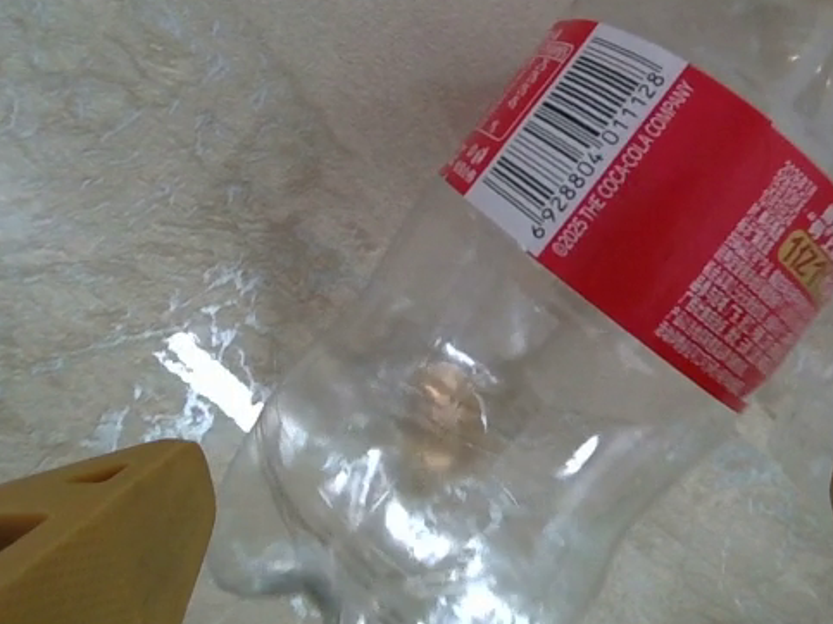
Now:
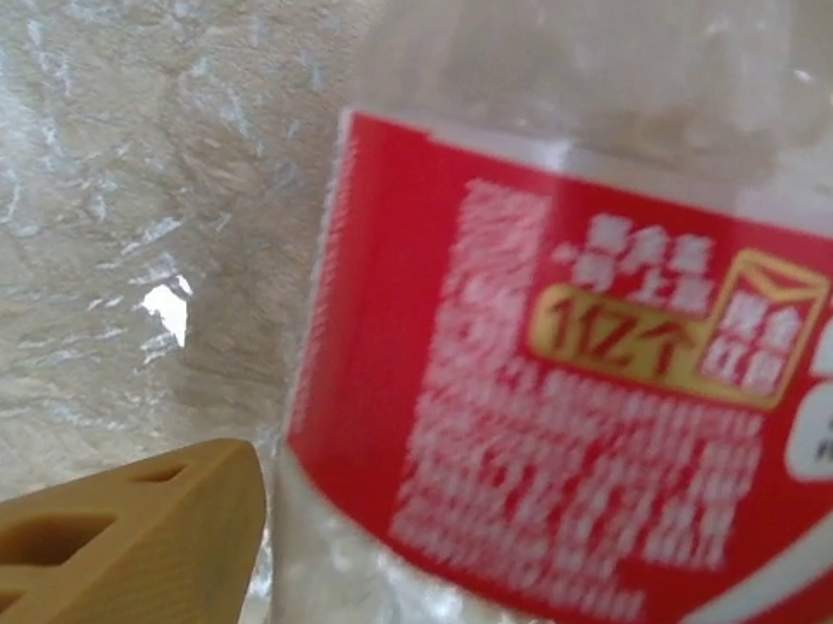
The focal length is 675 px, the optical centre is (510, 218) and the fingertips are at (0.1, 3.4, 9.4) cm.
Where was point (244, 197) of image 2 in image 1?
[186, 85]
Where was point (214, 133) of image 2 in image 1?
[157, 39]
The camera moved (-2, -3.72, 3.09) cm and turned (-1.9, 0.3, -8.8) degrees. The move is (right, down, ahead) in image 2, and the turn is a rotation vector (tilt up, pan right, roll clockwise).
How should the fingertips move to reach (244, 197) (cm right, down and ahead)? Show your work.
In image 1: (186, 85)
Lens distortion: small
Corrected for the turn = (186, 85) rotated by (1.9, -0.3, 8.8) degrees = (205, 12)
Disparity in y = 12 − 197 = -185 px
Pixels from centre = 12 − 218 = -206 px
Depth = (focal length × move down − pixels from centre × move ahead) ÷ disparity = (675 × (-3.72) − (-206) × 3.09) ÷ (-185) = (-2511 − (-636.54)) ÷ (-185) = -1874.46 ÷ (-185) = 10.1 cm
Right of the camera = (x − centre x) × depth ÷ focal length = (244 − 510) × 10.1 ÷ 675 = -4.0 cm
Down from the camera = (y − centre y) × depth ÷ focal length = (197 − 218) × 10.1 ÷ 675 = -0.3 cm
Offset = (right, down, depth) − fingertips = (-4.0, -0.3, 10.1) − (0.1, 3.4, 9.4) = (-4.1, -3.7, 0.7) cm
Is that point where the fingertips would close? no
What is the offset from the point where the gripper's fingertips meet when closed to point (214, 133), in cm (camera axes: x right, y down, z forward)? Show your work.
In image 1: (157, 39)
Lens distortion: small
Corrected for the turn = (157, 39) rotated by (1.9, -0.3, 8.8) degrees = (182, -39)
Disparity in y = -39 − 133 = -172 px
Pixels from centre = -39 − 218 = -257 px
Depth = (focal length × move down − pixels from centre × move ahead) ÷ disparity = (675 × (-3.72) − (-257) × 3.09) ÷ (-172) = (-2511 − (-794.13)) ÷ (-172) = -1716.87 ÷ (-172) = 10.0 cm
Right of the camera = (x − centre x) × depth ÷ focal length = (214 − 510) × 10.0 ÷ 675 = -4.4 cm
Down from the camera = (y − centre y) × depth ÷ focal length = (133 − 218) × 10.0 ÷ 675 = -1.3 cm
Offset = (right, down, depth) − fingertips = (-4.4, -1.3, 10.0) − (0.1, 3.4, 9.4) = (-4.5, -4.7, 0.6) cm
Is that point where the fingertips would close? no
